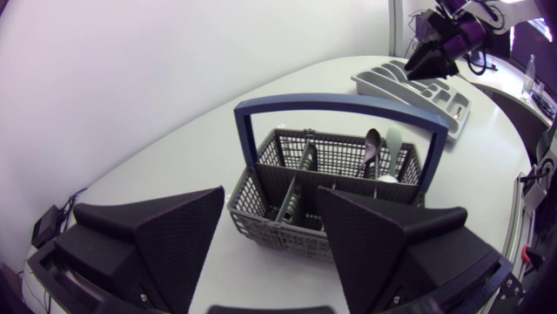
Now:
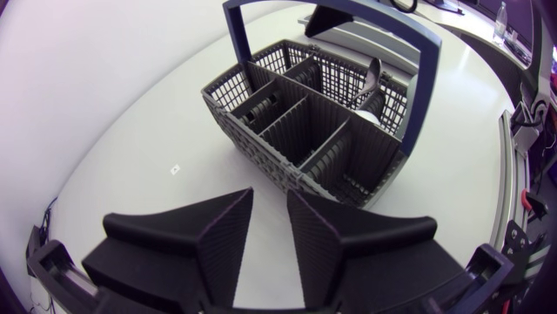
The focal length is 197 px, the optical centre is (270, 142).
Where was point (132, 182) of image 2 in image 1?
hidden
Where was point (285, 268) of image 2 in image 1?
[316, 295]
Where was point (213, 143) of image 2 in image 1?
hidden
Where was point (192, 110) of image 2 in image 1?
hidden
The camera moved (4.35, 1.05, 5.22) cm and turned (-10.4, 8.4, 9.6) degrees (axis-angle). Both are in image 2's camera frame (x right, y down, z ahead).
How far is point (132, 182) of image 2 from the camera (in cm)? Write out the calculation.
In image 1: hidden, so can't triangulate
Depth ~ 32.1 cm
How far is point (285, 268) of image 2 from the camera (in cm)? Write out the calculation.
In image 1: (316, 295)
Lens distortion: too large to triangulate
Depth ~ 19.6 cm
